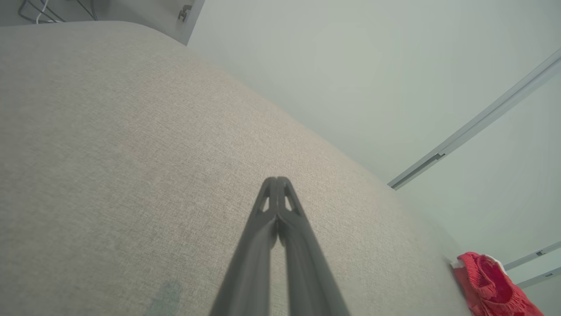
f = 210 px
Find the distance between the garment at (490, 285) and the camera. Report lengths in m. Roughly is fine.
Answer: Approx. 0.36 meters.
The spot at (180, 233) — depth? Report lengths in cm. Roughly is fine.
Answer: Approx. 17 centimeters.
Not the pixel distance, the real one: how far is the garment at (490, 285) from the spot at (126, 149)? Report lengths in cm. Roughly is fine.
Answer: Approx. 59 centimeters.
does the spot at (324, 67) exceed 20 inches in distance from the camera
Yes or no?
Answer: Yes.
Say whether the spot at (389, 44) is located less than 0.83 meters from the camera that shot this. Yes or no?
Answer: Yes.
